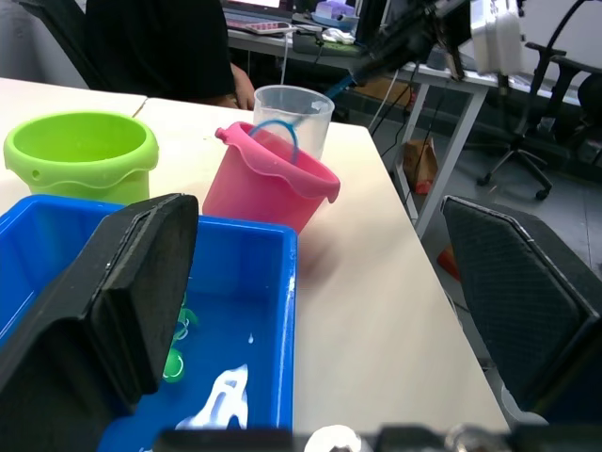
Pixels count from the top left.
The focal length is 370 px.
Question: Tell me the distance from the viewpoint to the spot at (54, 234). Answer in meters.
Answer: 0.272 m

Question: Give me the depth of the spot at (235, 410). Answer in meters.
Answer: 0.218 m

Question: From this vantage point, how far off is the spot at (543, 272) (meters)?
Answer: 0.064 m

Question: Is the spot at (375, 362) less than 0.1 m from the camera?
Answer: Nope

